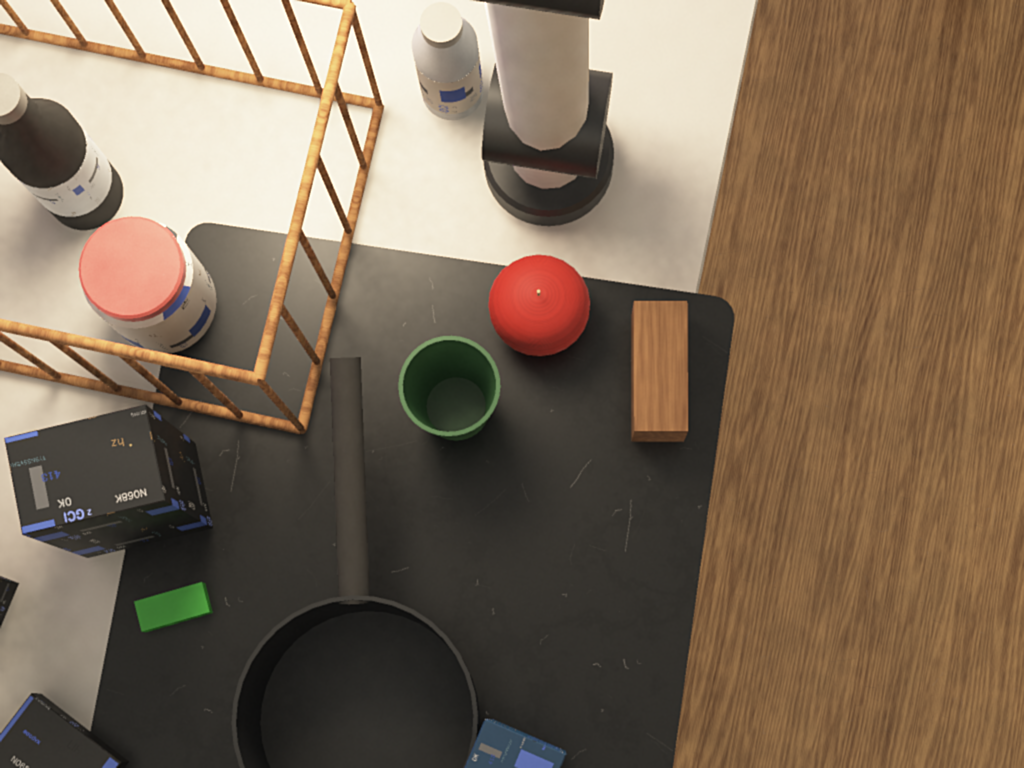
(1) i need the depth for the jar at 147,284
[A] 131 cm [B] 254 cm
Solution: [A] 131 cm
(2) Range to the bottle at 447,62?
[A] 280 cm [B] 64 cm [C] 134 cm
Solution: [C] 134 cm
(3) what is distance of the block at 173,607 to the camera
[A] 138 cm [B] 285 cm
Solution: [A] 138 cm
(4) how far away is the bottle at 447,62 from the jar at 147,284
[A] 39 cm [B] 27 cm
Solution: [B] 27 cm
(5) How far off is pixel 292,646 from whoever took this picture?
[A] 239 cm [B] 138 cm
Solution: [B] 138 cm
